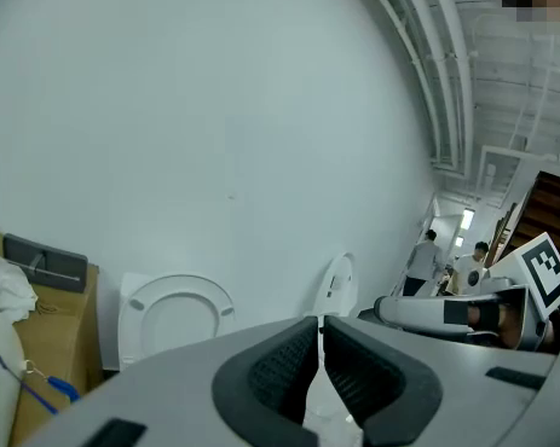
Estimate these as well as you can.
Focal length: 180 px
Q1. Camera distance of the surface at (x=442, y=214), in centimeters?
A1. ~277.4 cm

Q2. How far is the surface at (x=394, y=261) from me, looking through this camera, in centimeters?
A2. ~206.7 cm

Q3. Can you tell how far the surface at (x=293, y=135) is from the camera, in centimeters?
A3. ~79.8 cm

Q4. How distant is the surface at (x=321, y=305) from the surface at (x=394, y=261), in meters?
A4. ~1.591 m

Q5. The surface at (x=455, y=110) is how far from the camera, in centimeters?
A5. ~103.0 cm

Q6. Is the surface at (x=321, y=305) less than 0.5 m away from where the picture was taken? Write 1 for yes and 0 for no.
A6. 0

